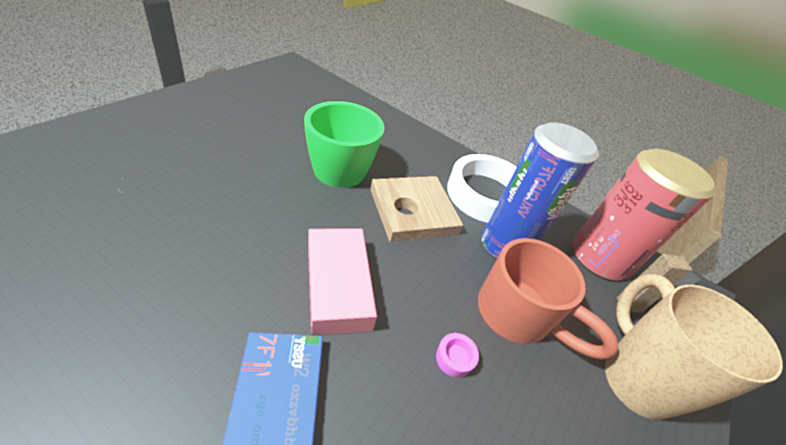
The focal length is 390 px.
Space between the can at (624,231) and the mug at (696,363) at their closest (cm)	4.7 cm
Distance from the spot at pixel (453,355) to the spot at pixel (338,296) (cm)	10.2 cm
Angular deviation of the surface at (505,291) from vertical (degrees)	1°
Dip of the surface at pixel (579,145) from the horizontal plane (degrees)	0°
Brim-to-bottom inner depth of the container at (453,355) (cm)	1.0 cm
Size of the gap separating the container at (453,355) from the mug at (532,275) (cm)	3.2 cm
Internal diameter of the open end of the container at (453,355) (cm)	2.2 cm
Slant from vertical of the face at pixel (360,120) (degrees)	6°
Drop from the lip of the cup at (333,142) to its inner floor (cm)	5.9 cm
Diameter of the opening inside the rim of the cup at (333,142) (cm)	7.1 cm
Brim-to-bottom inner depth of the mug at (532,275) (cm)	5.2 cm
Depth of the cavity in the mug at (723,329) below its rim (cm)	8.2 cm
